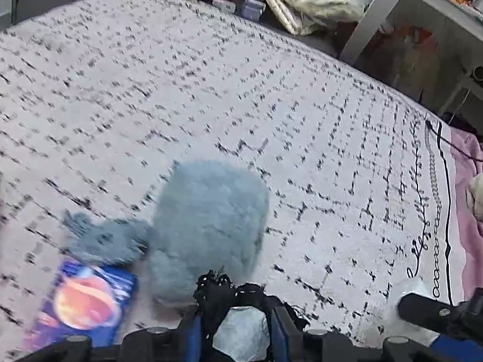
Operator: The fluffy grey-blue plush located at x=212, y=207 less wide than 3.7 centimeters?
a. No
b. Yes
Robot: a
Operator: The fluffy grey-blue plush located at x=212, y=207 and the white black-flecked bedspread located at x=116, y=86: which is further from the camera?
a. the white black-flecked bedspread
b. the fluffy grey-blue plush
Robot: a
